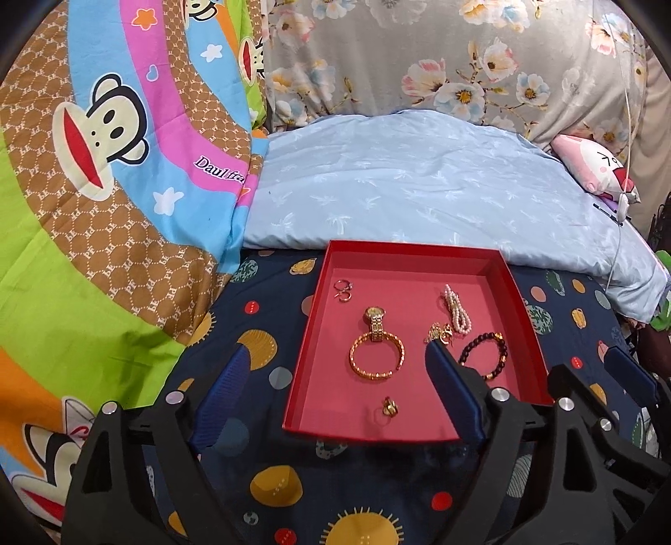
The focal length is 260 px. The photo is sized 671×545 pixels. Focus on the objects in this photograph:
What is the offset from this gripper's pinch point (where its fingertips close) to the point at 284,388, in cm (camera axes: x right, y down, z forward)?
(-5.2, 8.6, 11.4)

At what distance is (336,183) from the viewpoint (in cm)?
49.9

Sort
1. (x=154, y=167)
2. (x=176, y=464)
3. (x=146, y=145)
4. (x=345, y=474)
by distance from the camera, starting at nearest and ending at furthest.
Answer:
(x=176, y=464)
(x=345, y=474)
(x=146, y=145)
(x=154, y=167)

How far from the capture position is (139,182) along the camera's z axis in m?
0.310

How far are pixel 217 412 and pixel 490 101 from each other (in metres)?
1.225

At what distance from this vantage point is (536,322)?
0.271 metres

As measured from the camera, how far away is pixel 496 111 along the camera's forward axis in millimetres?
776

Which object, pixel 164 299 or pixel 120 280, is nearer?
pixel 120 280

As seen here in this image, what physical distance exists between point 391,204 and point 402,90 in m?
0.754

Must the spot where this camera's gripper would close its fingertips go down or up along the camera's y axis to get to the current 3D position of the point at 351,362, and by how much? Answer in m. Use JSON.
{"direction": "down", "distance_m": 0.058}

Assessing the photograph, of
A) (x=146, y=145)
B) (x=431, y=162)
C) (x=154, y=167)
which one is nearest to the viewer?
(x=146, y=145)

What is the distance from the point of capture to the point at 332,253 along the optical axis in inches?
13.89

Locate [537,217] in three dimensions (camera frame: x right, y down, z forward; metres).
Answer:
(0.426, -0.115, 0.412)

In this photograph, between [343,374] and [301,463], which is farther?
[343,374]

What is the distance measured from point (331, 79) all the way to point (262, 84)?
0.293 m

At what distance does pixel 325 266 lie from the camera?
1.035 feet

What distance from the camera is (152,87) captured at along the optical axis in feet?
0.984

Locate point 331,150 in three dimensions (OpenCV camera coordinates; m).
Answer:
(-0.013, -0.342, 0.669)

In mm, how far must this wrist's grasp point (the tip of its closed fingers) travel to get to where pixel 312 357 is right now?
148

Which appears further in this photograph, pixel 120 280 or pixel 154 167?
pixel 154 167

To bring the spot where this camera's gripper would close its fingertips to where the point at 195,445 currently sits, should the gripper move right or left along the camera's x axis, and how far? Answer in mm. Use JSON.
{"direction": "left", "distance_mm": 41}

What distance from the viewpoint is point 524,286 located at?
323mm

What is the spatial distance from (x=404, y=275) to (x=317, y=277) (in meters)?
0.123

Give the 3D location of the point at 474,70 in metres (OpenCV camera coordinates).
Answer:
(0.541, -0.789, 0.665)

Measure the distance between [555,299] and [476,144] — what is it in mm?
692

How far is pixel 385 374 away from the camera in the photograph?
0.242 meters

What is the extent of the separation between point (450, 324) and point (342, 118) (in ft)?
2.986
